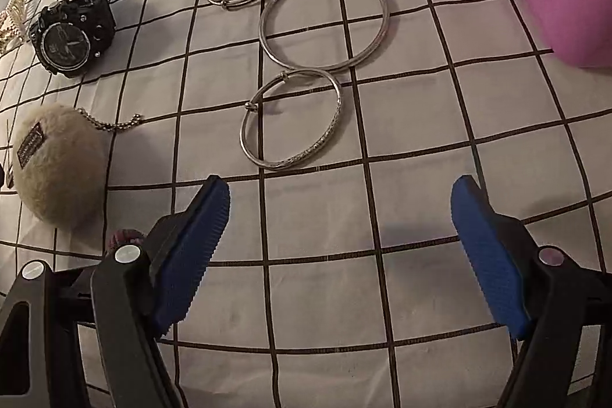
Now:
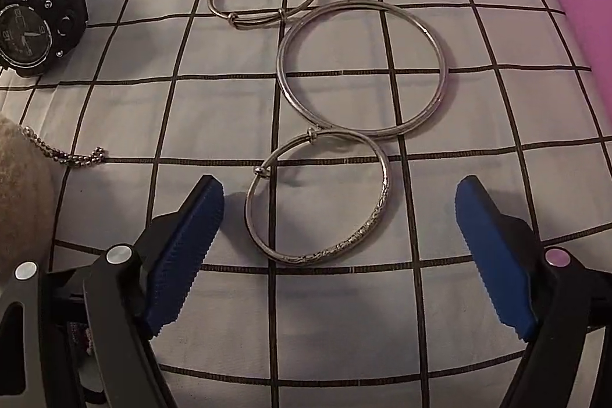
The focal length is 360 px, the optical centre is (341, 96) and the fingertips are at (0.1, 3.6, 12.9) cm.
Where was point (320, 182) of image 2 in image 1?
[293, 109]
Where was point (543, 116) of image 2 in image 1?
[475, 38]
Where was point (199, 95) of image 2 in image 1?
[206, 63]
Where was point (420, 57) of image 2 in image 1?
[368, 8]
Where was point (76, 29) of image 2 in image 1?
[108, 34]
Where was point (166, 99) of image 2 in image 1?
[182, 71]
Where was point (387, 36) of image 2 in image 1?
out of view
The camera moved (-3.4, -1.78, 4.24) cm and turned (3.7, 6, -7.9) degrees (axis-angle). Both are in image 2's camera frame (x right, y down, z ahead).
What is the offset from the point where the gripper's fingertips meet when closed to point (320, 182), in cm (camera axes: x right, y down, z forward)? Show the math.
Same point in image 1: (293, 109)
Lens distortion: small
Without the rotation = (293, 109) rotated by (-3.7, -6, 7.9) degrees = (251, 123)
Parallax in x = 251 - 320 = -69 px
Pixels from centre = 251 - 341 = -90 px
Depth = (focal length * move right - pixels from centre * move ahead) / parallax = (360 * (-3.4) - (-90) * 4.24) / (-69) = (-1224 - (-381.6)) / (-69) = -842.4 / (-69) = 12.2 cm
Right of the camera = (x - centre x) * depth / focal length = (320 - 341) * 12.2 / 360 = -0.7 cm
Down from the camera = (y - centre y) * depth / focal length = (182 - 96) * 12.2 / 360 = 2.9 cm
Offset = (right, down, depth) - fingertips = (-0.7, 2.9, 12.2) - (0.1, 3.6, 12.9) = (-0.8, -0.7, -0.7) cm
Between the fingers? yes
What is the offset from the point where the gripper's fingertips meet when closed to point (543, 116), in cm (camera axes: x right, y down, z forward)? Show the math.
Same point in image 1: (475, 38)
Lens distortion: too large to triangulate
Depth by eye: about 13.6 cm
Right of the camera: about 8.6 cm
Down from the camera: about 0.9 cm
Offset = (right, down, depth) - fingertips = (8.6, 0.9, 13.6) - (0.1, 3.6, 12.9) = (8.5, -2.7, 0.7) cm
Between the fingers? no
